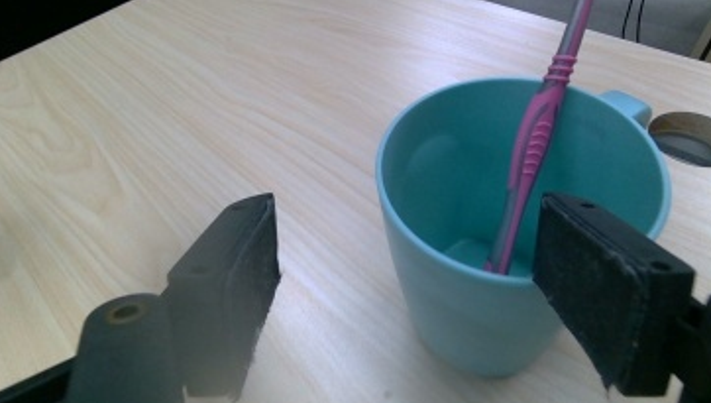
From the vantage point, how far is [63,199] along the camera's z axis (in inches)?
11.80

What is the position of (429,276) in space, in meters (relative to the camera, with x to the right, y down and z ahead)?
(0.022, 0.022, 0.124)

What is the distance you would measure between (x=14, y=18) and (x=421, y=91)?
745 millimetres

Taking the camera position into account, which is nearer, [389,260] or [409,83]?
[389,260]

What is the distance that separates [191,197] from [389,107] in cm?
15.2

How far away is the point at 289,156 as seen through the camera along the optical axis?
0.296m

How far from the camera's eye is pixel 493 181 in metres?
0.189

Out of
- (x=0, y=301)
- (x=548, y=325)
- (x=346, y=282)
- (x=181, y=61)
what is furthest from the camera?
(x=181, y=61)

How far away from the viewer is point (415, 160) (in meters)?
0.168

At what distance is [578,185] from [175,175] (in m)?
0.251

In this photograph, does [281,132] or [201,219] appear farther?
[281,132]

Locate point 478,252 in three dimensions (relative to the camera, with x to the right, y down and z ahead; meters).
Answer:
(0.065, 0.027, 0.222)

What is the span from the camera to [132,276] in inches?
9.79

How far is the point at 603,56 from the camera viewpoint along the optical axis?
0.320m

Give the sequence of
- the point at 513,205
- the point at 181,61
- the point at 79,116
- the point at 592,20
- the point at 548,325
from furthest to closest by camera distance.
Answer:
1. the point at 592,20
2. the point at 181,61
3. the point at 79,116
4. the point at 513,205
5. the point at 548,325

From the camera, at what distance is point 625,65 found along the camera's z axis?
0.308 metres

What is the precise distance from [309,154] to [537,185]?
0.161m

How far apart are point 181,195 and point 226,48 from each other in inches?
7.27

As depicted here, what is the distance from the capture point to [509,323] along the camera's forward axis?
0.124 metres

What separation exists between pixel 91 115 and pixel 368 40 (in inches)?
9.63

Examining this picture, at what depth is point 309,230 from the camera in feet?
0.826

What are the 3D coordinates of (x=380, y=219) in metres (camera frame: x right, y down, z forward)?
(0.015, 0.010, 0.250)

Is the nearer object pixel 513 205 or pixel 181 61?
pixel 513 205
